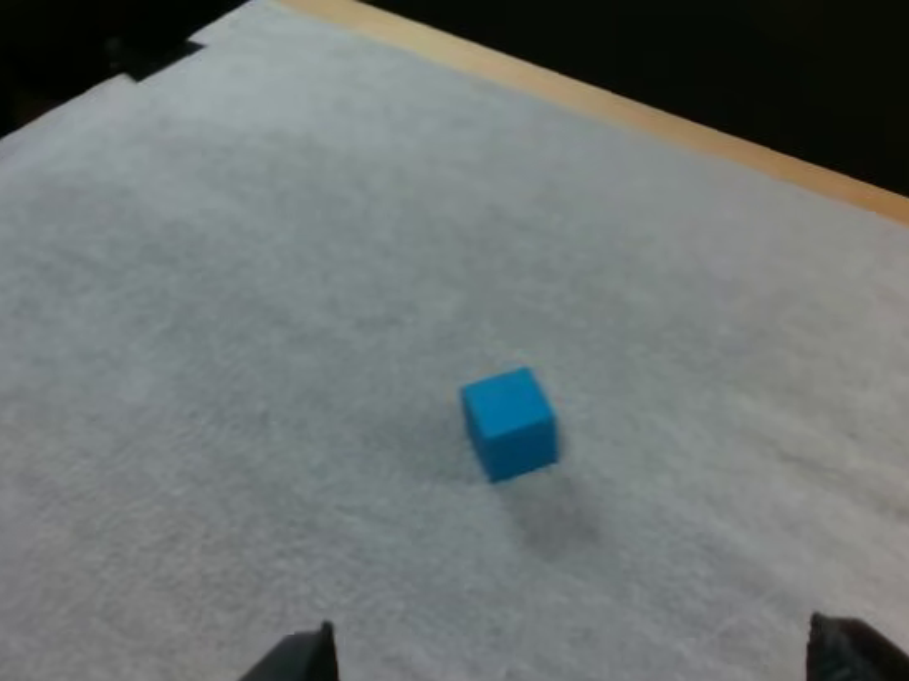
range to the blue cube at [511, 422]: 51.7 cm
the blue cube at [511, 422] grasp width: 4.7 cm
